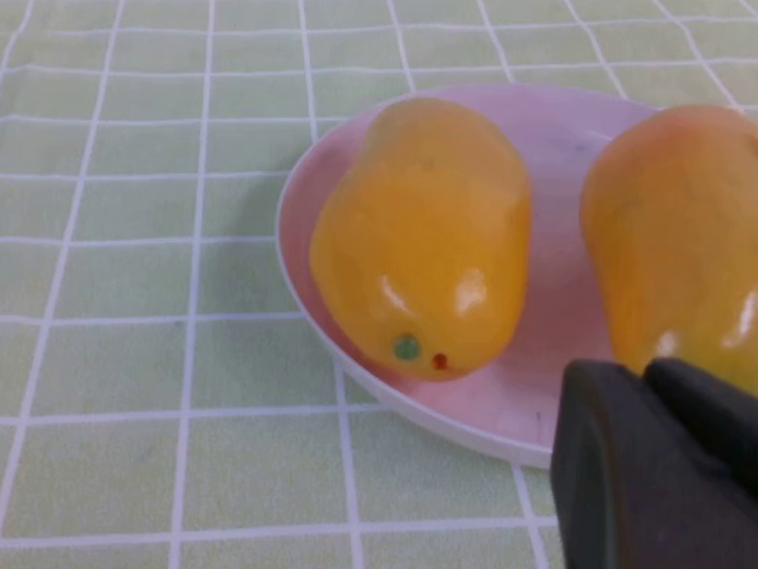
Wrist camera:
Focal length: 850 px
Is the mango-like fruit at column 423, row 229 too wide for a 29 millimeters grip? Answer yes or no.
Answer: Yes
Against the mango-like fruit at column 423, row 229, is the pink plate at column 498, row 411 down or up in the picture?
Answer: Down
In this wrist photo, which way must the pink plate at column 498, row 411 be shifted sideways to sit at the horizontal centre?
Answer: Left
